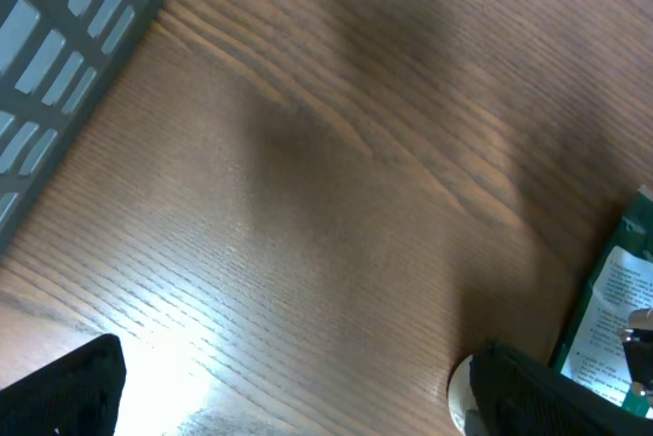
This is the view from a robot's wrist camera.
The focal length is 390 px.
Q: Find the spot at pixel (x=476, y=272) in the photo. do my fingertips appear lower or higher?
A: lower
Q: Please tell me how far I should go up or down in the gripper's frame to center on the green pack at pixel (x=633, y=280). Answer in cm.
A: down: 8.5 cm
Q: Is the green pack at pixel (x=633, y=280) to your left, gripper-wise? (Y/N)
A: N
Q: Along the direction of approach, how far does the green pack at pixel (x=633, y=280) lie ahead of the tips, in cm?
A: 15.2 cm
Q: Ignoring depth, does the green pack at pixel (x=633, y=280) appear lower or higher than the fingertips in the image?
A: higher
